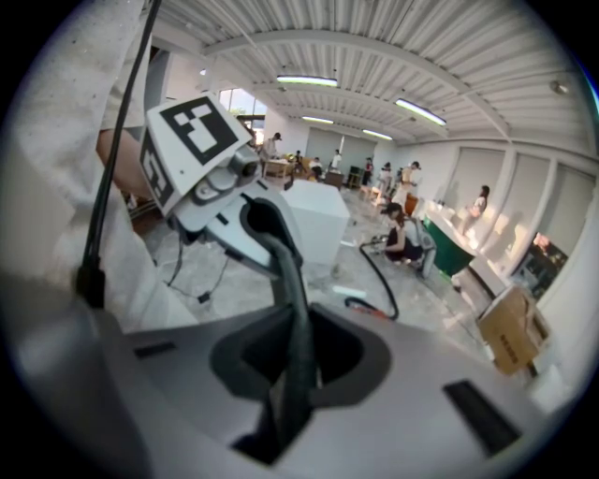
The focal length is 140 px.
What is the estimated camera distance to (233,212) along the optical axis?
5.16 inches

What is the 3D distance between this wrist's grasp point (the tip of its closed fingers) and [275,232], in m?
0.09

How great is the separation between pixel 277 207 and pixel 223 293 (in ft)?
3.71

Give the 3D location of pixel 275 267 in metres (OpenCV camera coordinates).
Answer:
(-0.029, 0.034, 0.145)

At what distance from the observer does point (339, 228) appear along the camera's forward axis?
50.94 inches

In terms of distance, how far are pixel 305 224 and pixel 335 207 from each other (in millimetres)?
385

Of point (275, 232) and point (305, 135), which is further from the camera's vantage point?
point (305, 135)

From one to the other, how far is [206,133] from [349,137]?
6.37m

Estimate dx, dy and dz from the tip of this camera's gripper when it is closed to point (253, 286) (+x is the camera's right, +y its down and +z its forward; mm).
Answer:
(-412, 382, 995)

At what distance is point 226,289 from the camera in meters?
1.02

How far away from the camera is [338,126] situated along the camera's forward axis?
4.70m

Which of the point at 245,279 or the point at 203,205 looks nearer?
the point at 203,205

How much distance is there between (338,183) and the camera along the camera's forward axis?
3.47 m

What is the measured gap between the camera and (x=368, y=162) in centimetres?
508.4

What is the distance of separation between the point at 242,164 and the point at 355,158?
6.32 m

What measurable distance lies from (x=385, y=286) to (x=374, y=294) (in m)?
0.20

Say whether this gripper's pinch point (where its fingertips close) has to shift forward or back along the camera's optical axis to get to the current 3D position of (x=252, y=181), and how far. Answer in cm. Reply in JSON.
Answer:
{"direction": "forward", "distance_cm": 4.0}

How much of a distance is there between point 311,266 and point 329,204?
2.222 feet

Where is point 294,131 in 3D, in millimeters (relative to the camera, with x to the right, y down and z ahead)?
(-370, -4284, 5068)

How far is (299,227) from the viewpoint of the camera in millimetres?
1314

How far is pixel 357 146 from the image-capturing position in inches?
194.04

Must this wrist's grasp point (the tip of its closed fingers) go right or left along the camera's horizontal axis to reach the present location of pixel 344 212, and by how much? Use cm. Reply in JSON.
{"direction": "right", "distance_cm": 40.4}

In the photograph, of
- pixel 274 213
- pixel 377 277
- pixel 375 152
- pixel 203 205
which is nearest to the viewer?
pixel 203 205

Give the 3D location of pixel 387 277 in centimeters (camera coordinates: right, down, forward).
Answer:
(95.4, 48.7, 143.5)

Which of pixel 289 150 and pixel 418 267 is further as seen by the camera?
pixel 289 150

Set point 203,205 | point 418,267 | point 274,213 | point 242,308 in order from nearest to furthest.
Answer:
1. point 203,205
2. point 274,213
3. point 242,308
4. point 418,267

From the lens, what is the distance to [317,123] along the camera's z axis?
4765 mm
